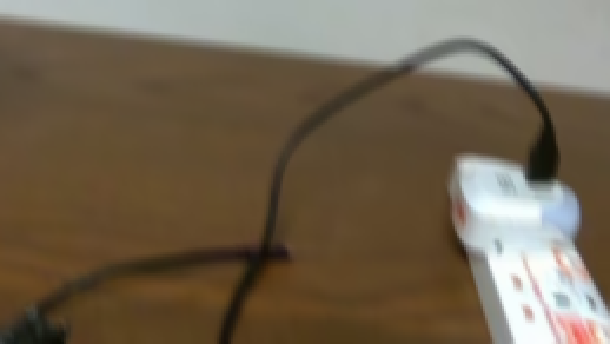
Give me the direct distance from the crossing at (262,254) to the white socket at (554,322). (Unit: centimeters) approx. 16.1 cm
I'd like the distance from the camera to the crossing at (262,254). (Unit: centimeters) approx. 35.3 cm
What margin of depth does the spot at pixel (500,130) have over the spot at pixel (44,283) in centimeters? approx. 17.9 cm
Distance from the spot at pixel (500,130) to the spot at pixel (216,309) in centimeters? approx. 30.0 cm
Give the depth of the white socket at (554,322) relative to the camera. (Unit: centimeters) approx. 29.2 cm
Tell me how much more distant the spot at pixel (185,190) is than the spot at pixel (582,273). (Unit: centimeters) approx. 7.6 cm
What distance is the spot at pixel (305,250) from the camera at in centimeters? approx. 36.3 cm
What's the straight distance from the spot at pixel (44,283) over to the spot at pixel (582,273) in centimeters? approx. 28.7 cm
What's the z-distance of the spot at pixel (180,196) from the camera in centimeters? approx. 39.6 cm
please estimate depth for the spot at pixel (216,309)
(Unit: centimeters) approx. 32.0 cm
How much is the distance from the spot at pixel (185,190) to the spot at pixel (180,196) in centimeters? approx. 0.7 cm
